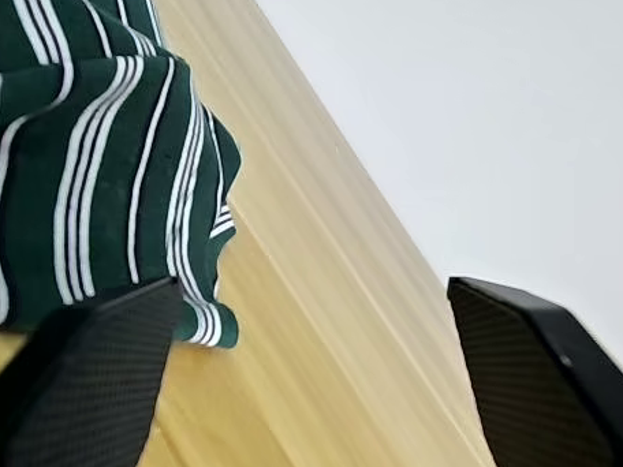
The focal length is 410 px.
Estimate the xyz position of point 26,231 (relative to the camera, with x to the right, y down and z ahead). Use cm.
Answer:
(-7.4, -0.1, 10.3)

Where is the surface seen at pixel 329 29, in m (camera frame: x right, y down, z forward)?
(0.024, -0.281, 0.593)

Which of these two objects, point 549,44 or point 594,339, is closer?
point 594,339

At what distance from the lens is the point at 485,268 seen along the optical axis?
0.605m

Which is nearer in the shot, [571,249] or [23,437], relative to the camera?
[23,437]

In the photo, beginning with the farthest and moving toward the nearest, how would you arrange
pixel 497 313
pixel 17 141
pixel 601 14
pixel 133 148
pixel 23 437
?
pixel 601 14 → pixel 133 148 → pixel 17 141 → pixel 497 313 → pixel 23 437

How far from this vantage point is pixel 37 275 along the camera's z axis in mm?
103

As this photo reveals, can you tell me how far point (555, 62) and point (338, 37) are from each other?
0.894 feet

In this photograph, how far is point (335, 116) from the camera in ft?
2.014

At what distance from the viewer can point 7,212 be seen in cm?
9.9

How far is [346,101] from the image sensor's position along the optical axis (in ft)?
1.990

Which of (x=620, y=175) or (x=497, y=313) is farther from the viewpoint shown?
(x=620, y=175)

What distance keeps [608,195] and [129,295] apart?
63.5 cm

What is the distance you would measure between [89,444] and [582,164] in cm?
63.5

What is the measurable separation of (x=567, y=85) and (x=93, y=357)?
631mm

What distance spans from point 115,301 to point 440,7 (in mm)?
609

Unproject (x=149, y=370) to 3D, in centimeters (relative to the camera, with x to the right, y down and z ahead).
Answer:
(-3.6, 3.0, 8.7)

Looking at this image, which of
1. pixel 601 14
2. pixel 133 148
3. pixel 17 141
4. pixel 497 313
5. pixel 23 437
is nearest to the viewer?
pixel 23 437

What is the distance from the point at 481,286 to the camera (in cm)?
8.9

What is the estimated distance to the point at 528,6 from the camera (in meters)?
0.545

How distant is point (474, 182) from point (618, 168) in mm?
163

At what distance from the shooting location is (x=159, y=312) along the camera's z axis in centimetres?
9.1

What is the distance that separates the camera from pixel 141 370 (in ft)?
0.272
